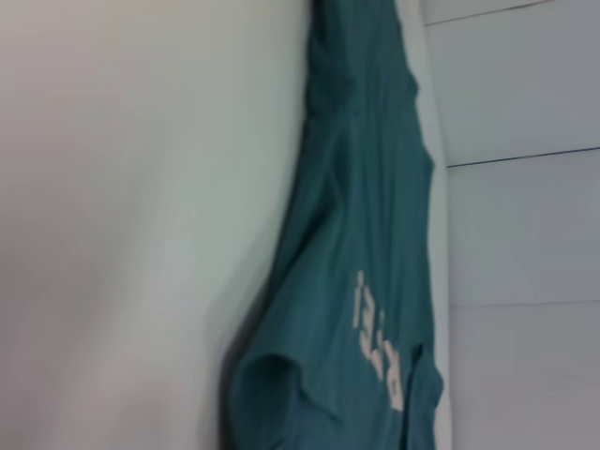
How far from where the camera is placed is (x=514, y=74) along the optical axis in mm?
1169

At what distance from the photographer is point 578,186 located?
49.17 inches

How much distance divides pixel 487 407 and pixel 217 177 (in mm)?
942

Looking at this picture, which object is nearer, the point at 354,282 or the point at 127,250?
the point at 127,250

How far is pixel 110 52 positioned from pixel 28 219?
6.1 centimetres

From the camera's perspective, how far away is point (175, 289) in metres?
0.193

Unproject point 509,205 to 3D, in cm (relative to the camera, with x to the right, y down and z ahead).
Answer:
(47.8, -5.2, 127.8)

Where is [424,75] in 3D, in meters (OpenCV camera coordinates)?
(0.236, -0.280, 1.043)

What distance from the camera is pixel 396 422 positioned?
50.8 cm

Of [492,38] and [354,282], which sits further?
[492,38]

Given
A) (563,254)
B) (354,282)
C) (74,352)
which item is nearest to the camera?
(74,352)

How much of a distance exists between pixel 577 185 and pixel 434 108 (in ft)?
1.192

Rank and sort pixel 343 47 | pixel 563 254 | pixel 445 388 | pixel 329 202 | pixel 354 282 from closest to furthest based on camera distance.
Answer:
pixel 329 202 < pixel 343 47 < pixel 354 282 < pixel 445 388 < pixel 563 254

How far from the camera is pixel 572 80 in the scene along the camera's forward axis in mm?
1164

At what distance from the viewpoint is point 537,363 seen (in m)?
1.050

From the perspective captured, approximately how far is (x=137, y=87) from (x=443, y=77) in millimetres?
1107

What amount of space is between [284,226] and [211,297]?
89 mm

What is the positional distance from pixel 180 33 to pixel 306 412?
7.43 inches

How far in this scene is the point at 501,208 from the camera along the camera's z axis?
4.202 feet

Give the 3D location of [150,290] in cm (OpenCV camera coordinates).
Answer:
(-4.5, 1.9, 17.9)

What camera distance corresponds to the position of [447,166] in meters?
1.389

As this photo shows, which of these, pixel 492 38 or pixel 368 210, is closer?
pixel 368 210

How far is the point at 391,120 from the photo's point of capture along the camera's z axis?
638 millimetres
